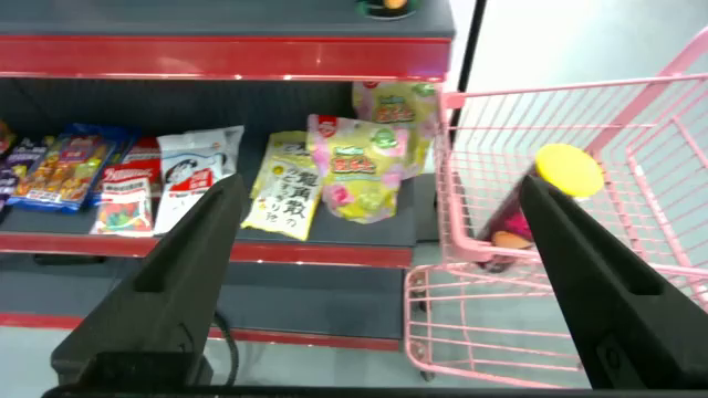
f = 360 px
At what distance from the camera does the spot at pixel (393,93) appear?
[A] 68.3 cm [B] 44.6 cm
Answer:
A
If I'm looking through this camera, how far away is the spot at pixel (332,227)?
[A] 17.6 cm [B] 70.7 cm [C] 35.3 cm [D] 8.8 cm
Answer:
B
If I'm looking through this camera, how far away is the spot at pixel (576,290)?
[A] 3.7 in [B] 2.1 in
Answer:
A
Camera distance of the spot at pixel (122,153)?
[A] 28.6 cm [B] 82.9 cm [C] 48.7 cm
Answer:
B
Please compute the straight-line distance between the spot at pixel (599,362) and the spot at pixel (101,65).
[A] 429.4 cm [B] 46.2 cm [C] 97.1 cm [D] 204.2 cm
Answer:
B
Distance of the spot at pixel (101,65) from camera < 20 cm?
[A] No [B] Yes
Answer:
A
